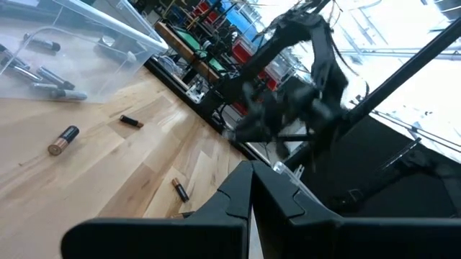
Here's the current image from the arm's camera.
In the direction the gripper is pointing, how far off is the black-and-copper battery at <56, 147> (cm)?
Around 14.7 centimetres to go.
How far should the hand move laterally to line up with the black-and-copper battery at <56, 147> (cm)?
Best guess: 21.4 centimetres left.
